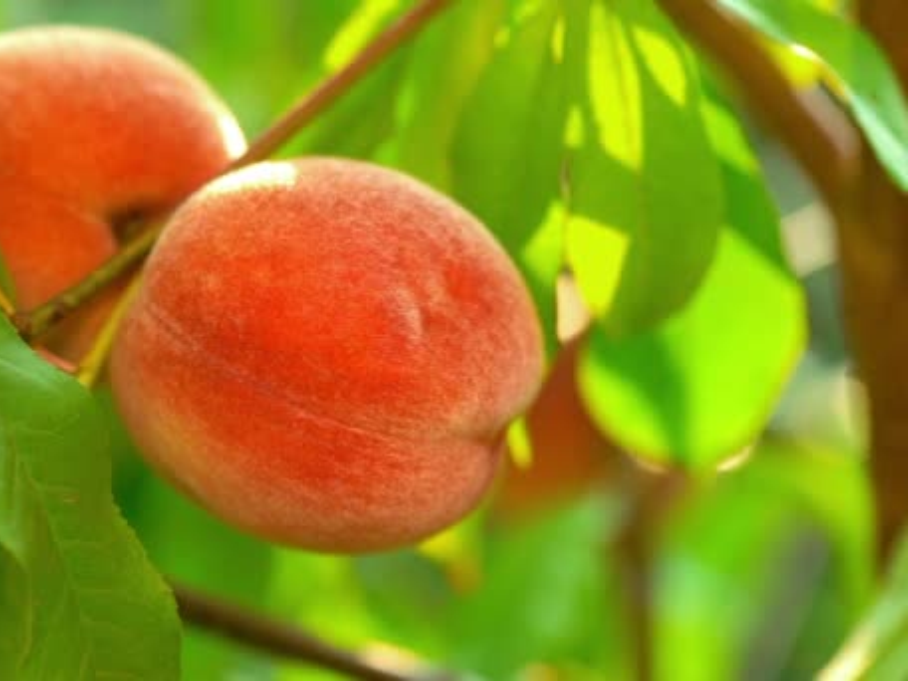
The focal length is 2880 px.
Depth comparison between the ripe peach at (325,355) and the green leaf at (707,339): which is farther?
green leaf

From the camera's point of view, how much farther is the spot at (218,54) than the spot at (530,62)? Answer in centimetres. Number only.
22.8

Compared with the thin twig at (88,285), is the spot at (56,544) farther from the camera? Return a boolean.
False

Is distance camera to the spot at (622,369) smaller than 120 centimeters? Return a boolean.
True

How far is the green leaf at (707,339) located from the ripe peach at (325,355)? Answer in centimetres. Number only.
18.0

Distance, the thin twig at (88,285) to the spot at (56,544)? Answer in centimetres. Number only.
7.8

